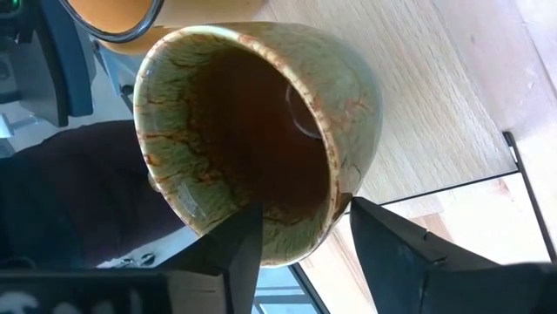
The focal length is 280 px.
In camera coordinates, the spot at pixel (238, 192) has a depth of 14.9 cm.
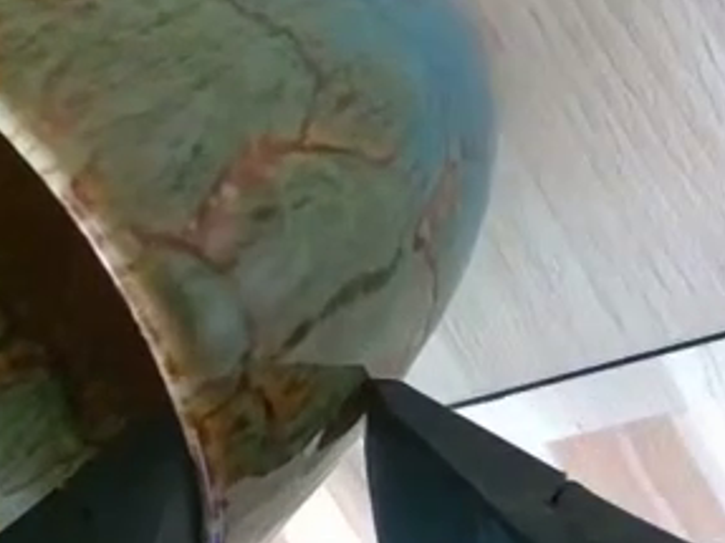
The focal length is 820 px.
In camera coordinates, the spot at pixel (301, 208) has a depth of 9.2 cm.
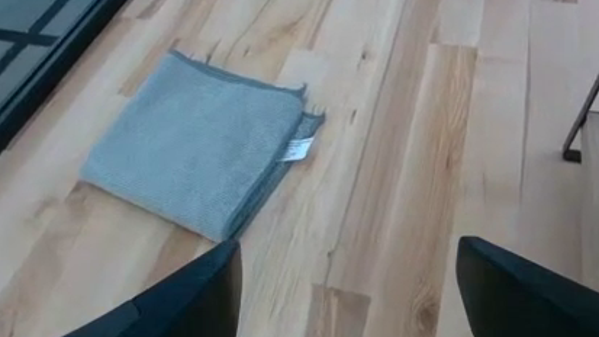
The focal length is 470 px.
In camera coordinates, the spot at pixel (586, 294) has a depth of 7.5 cm.
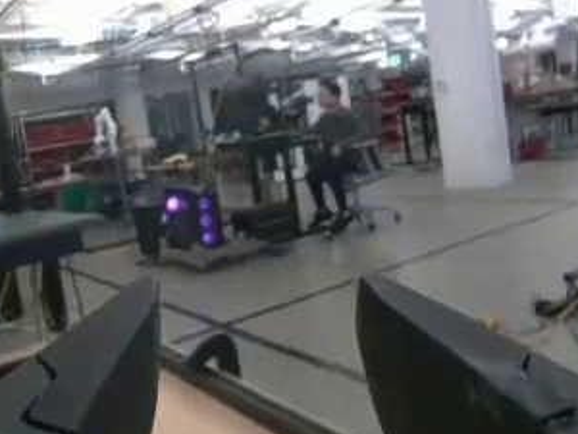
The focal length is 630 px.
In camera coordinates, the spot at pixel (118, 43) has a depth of 550.6 cm.
